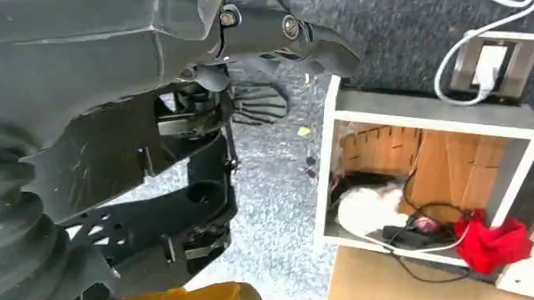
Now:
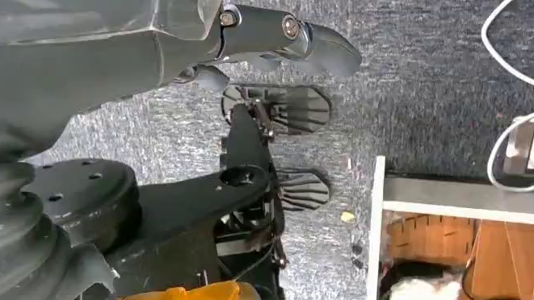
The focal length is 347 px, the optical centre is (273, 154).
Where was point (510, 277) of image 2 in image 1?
[446, 185]
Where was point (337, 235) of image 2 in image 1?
[294, 149]
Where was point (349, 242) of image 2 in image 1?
[305, 156]
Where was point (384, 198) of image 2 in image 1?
[336, 109]
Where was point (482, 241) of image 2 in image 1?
[424, 152]
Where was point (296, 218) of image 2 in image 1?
[255, 134]
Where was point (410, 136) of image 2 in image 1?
[367, 49]
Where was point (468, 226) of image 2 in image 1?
[414, 139]
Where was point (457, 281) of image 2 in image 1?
[400, 189]
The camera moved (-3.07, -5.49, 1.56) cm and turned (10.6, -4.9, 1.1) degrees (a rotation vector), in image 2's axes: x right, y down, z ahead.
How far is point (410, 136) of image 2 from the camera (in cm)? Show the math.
In image 1: (367, 49)
Lens distortion: small
Corrected for the turn = (367, 49) rotated by (-10.6, 4.9, -1.1) degrees = (394, 112)
Disparity in y = 112 − 136 = -24 px
Pixels from centre = 112 − 154 = -42 px
Depth = (focal length × move down − pixels from centre × move ahead) ÷ disparity = (347 × (-5.49) − (-42) × 1.56) ÷ (-24) = (-1905.03 − (-65.52)) ÷ (-24) = -1839.51 ÷ (-24) = 76.6 cm
